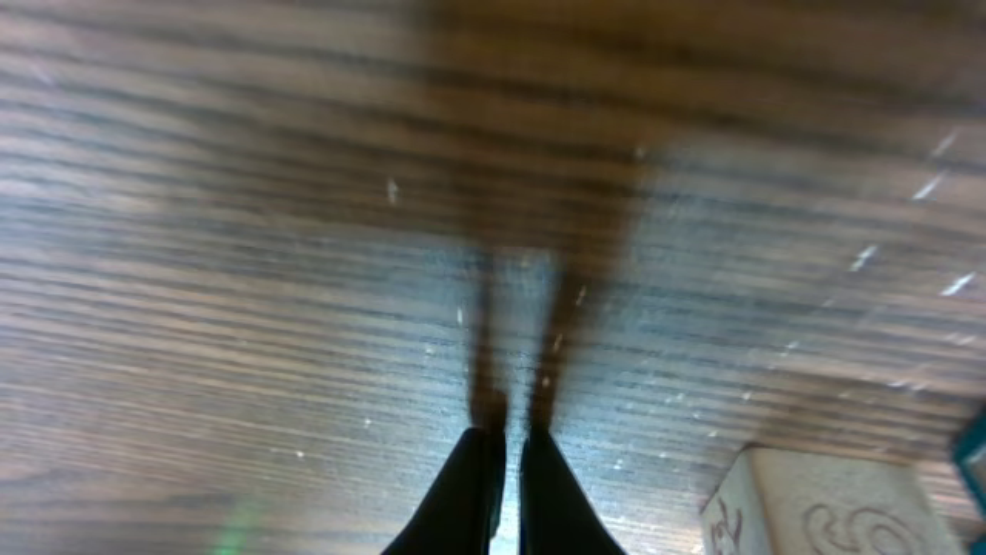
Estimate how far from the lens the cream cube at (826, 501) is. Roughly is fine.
81 millimetres

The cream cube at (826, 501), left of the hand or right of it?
right

